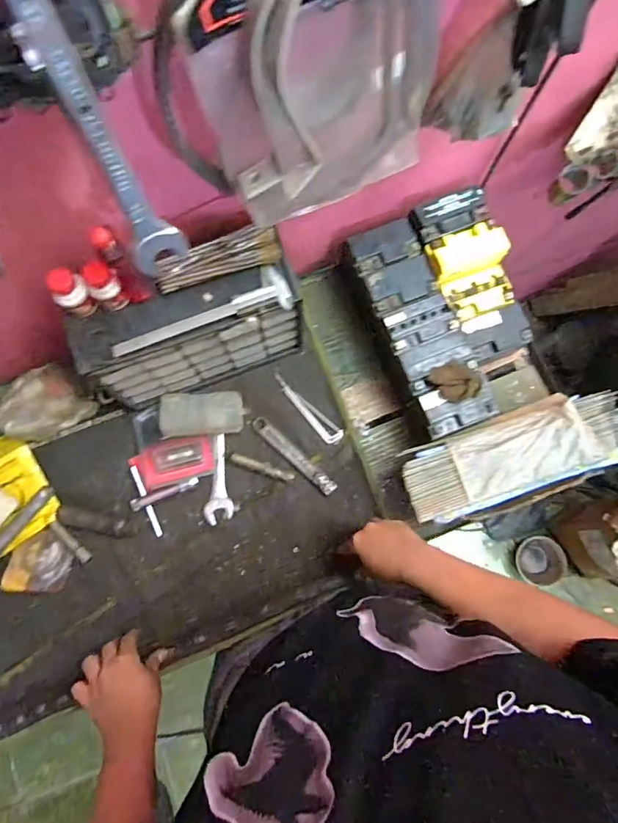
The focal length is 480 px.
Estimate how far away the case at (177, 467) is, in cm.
77.4
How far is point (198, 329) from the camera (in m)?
0.664
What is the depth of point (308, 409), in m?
0.810
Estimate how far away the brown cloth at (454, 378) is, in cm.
71.6
